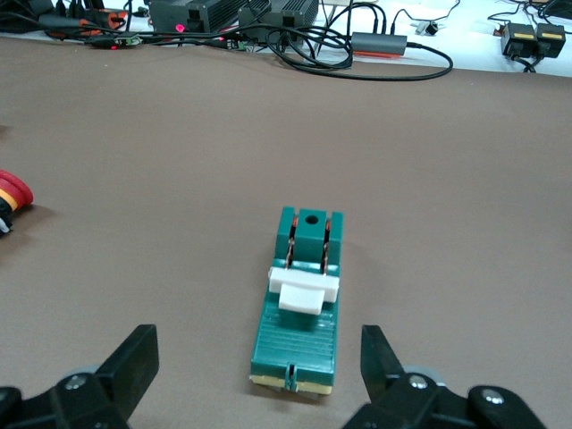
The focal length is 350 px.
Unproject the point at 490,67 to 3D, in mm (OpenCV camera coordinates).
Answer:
(333, -250, 567)

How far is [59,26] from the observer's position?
64.7 centimetres

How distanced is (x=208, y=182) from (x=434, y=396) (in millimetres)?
269

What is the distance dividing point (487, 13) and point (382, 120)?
67.1 cm

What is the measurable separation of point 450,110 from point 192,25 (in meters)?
0.49

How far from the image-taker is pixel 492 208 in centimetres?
30.1

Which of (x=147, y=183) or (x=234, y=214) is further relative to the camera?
(x=147, y=183)

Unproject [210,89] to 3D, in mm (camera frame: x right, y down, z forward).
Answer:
(-109, -179, 481)

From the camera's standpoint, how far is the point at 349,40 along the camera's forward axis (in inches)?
23.24

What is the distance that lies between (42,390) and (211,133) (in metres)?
0.28

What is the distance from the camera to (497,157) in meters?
0.36

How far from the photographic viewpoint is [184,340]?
21.1cm

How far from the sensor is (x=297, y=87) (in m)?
0.49

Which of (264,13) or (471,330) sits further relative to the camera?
(264,13)

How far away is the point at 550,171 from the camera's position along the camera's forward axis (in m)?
0.34

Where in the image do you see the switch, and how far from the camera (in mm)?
(298, 305), 178 mm

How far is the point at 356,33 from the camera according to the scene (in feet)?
1.94

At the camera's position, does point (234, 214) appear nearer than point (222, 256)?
No
